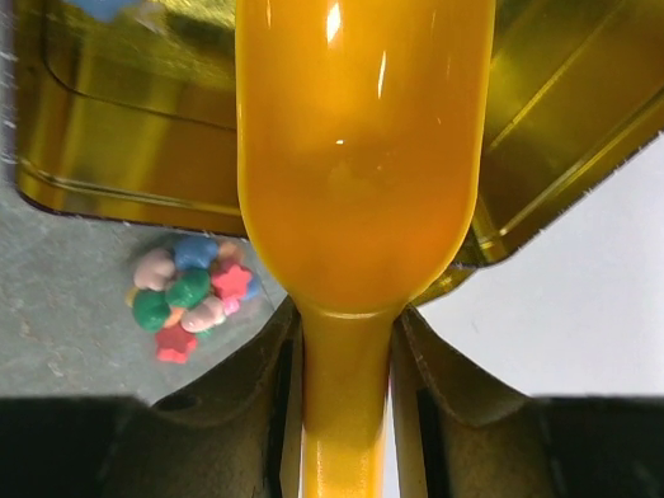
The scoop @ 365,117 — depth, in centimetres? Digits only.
11.4
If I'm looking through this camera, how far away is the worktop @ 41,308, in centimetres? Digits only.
27.7
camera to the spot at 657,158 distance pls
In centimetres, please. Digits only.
49.7
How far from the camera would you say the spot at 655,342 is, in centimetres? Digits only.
55.1
